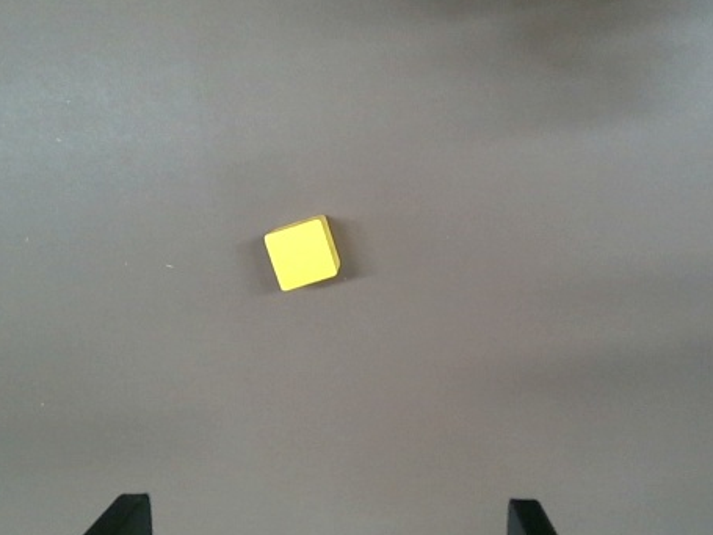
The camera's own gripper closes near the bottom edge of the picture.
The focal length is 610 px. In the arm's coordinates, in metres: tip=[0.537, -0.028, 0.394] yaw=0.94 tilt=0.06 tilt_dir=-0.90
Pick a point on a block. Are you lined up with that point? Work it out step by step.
Block: at (301, 253)
Going straight down, the gripper lands at: (365, 284)
Error right in the picture ~ -0.050 m
Error up in the picture ~ 0.035 m
Picture right, in the arm's axes = (cos(yaw), sin(yaw)) = (cos(0.94), sin(0.94)) = (0.590, 0.808)
Picture up, in the arm's axes = (-sin(yaw), cos(yaw)) = (-0.808, 0.590)
Move = error right * picture right + error up * picture up = -0.050 * (0.590, 0.808) + 0.035 * (-0.808, 0.590) = (-0.058, -0.020) m
Goal = tip + move = (0.537, -0.028) + (-0.058, -0.020) = (0.479, -0.048) m
Distance to move = sqrt((-0.058)**2 + (-0.020)**2) = 0.061 m
Lined up (within 0.02 m)? 0.061 >= 0.02, so no
